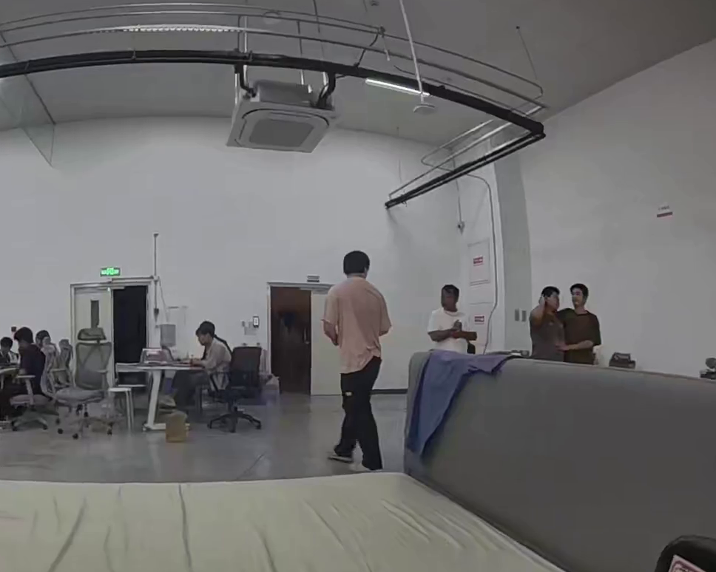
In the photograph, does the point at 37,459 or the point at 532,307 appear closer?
the point at 37,459

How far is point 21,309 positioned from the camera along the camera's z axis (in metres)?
5.721

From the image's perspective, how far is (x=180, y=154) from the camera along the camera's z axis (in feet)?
23.727

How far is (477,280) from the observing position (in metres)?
8.728

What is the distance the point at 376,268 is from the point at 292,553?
7618mm

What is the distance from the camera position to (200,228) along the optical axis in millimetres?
7211

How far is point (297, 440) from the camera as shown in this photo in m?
4.365

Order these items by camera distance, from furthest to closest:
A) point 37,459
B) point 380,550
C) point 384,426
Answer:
1. point 384,426
2. point 37,459
3. point 380,550

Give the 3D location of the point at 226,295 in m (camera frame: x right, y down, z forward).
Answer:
(-2.298, 0.141, 7.239)

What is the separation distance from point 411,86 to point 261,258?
4.322m

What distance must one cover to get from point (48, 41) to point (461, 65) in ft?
18.070

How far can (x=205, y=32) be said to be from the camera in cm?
487.5

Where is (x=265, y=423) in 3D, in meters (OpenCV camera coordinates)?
(-1.131, 1.734, 5.023)

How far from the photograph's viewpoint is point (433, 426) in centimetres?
147.2

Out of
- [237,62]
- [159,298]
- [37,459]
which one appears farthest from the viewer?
[159,298]

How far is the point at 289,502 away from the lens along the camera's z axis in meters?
1.276

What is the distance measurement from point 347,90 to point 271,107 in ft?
11.274

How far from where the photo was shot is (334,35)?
16.779 ft

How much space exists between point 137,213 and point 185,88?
2.394 m

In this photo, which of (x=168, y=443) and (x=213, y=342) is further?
(x=213, y=342)

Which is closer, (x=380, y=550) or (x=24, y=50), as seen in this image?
(x=380, y=550)

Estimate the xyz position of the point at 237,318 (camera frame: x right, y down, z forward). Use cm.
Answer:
(-212.7, 54.6, 726.4)

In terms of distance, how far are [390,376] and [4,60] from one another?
8425 mm
